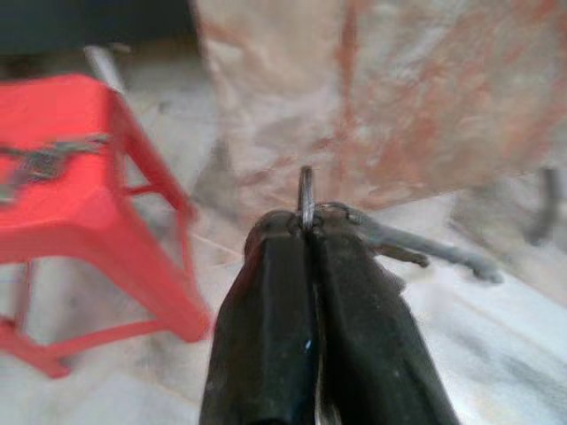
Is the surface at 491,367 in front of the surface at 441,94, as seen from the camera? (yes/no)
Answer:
No.
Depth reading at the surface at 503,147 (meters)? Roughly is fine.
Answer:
~0.56 metres.
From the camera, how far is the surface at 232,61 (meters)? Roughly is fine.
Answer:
~0.33 metres.
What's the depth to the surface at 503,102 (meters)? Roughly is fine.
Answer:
~0.48 metres.
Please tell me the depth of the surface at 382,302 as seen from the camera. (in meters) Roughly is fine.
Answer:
~0.06 metres.
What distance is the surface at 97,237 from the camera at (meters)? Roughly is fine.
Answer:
~0.41 metres.
